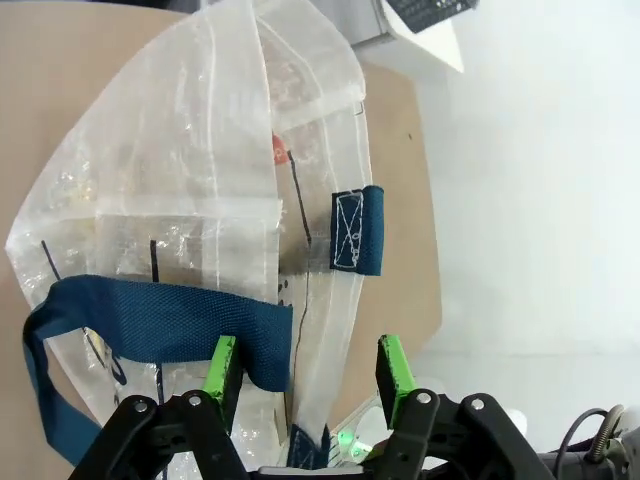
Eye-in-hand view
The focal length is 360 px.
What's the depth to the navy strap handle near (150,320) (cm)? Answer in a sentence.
I'd estimate 13.9 centimeters.
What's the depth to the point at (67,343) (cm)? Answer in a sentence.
I'd estimate 25.4 centimeters.
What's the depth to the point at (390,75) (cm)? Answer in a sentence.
I'd estimate 68.3 centimeters.
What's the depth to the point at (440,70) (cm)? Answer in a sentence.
I'd estimate 131.7 centimeters.
